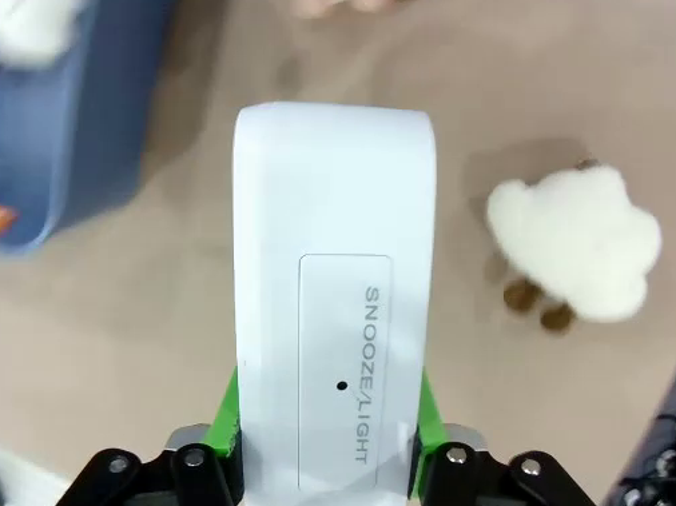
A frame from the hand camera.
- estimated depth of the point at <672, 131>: 0.25 m
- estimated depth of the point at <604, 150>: 0.25 m
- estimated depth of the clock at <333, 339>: 0.11 m
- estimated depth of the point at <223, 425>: 0.11 m
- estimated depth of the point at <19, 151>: 0.27 m
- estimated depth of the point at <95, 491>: 0.09 m
